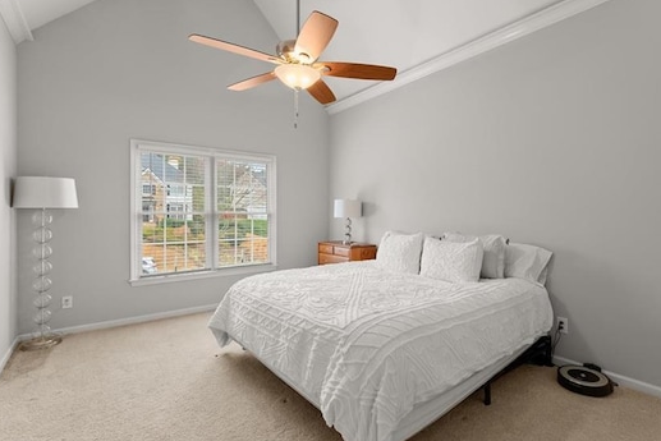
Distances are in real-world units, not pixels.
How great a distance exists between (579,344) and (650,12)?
2.55 meters

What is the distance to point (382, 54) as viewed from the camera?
4124mm

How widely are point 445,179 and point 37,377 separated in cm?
392

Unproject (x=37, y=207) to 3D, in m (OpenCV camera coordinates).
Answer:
(-2.59, -0.12, 3.32)

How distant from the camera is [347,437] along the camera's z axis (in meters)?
1.59

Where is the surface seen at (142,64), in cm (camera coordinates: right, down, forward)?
(-210, -176, 405)

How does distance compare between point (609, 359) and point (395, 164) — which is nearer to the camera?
point (609, 359)

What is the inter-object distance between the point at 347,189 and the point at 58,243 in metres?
3.39

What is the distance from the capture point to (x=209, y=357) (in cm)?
313

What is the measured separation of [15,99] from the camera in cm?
343

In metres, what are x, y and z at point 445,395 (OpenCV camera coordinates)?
(0.64, 0.97, 1.88)

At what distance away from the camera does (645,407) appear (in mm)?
2142

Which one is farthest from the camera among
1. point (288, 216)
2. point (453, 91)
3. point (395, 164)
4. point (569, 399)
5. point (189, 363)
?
point (288, 216)

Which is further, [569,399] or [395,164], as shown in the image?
[395,164]

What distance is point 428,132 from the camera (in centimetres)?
390

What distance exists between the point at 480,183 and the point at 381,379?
2.50 metres

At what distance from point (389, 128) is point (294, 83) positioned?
7.79 ft

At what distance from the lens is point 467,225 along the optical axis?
11.5 ft

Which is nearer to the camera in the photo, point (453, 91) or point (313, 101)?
point (453, 91)

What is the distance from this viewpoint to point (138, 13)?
400cm

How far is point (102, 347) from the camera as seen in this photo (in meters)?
3.40

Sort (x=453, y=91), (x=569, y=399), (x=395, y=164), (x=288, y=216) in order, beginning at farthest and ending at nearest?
(x=288, y=216)
(x=395, y=164)
(x=453, y=91)
(x=569, y=399)

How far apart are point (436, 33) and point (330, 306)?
3.02m
